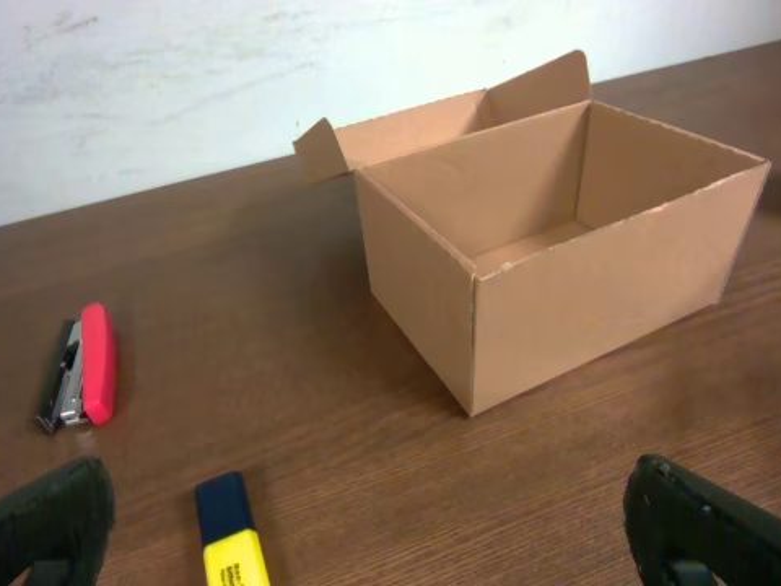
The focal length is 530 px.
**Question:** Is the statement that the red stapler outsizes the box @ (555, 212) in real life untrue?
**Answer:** yes

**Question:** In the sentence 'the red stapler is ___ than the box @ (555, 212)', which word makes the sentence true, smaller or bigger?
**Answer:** smaller

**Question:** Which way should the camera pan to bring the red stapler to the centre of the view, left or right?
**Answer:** left

